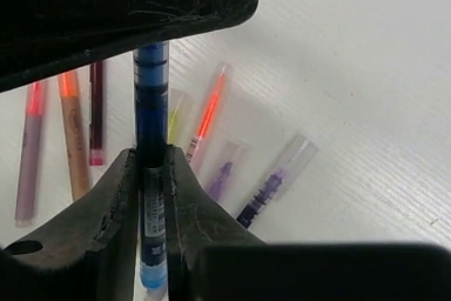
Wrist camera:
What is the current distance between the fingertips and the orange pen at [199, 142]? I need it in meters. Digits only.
0.161
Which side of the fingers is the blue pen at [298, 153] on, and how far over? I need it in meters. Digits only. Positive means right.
0.088
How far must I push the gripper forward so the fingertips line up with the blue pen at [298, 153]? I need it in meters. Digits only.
0.081
